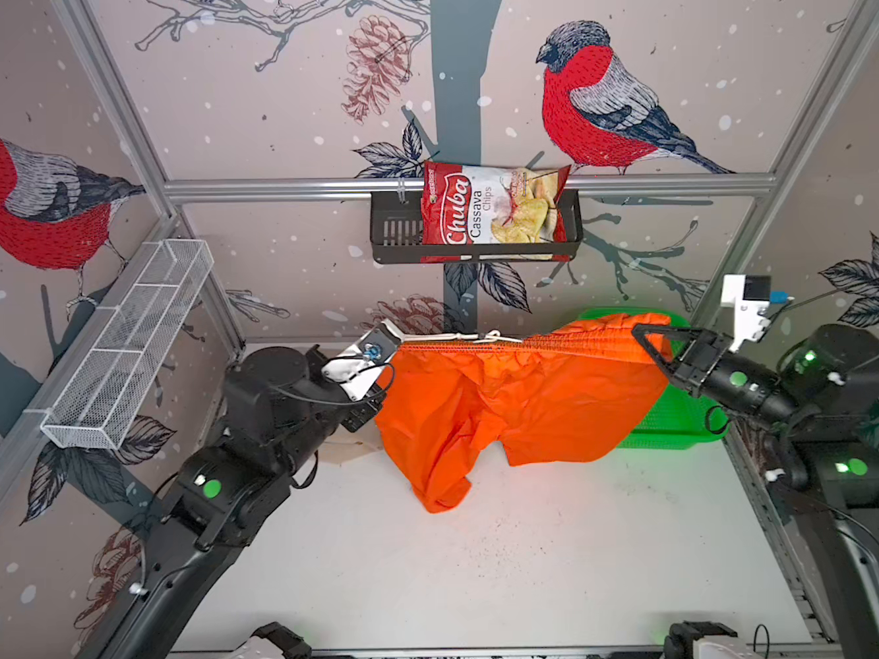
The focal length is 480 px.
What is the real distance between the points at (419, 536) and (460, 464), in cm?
15.6
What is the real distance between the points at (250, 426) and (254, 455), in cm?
4.3
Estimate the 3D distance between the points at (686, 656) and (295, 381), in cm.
65.0
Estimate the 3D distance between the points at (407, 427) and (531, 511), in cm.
31.9
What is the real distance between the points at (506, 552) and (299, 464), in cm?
54.8
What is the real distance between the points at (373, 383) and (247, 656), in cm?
39.0
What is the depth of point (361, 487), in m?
0.989
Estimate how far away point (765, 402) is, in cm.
49.1
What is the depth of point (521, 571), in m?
0.862
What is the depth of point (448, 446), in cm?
90.6
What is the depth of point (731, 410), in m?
0.520
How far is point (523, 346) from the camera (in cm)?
57.4
